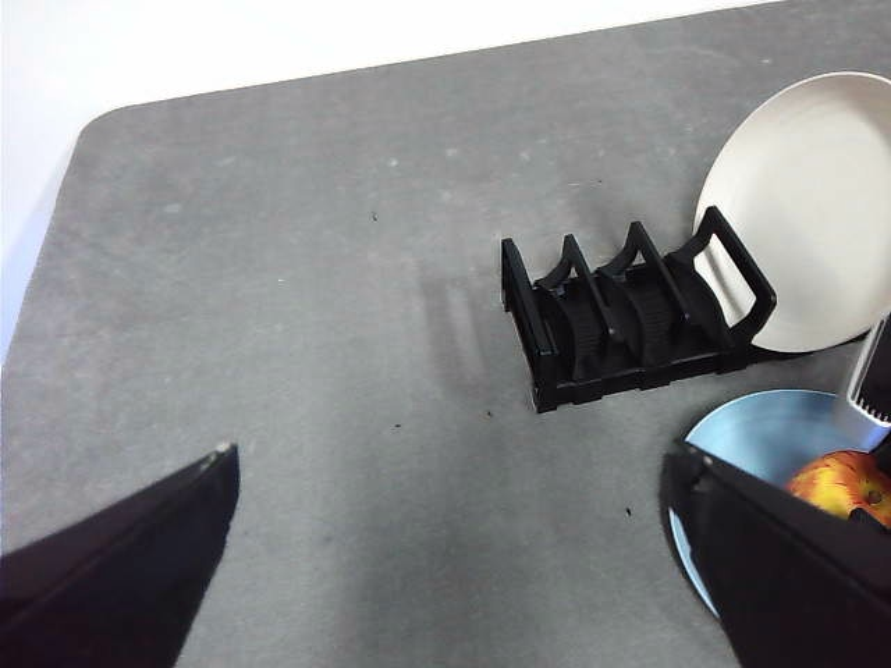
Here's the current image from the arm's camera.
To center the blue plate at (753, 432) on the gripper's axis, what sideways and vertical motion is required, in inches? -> right by 9 in / down by 6 in
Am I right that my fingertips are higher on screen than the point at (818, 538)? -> yes
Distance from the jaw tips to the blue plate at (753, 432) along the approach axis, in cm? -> around 30 cm
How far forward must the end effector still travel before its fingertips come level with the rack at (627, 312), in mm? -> around 384 mm
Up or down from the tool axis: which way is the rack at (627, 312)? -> down
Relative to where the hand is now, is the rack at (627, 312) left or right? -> right
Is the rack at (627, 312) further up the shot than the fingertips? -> yes
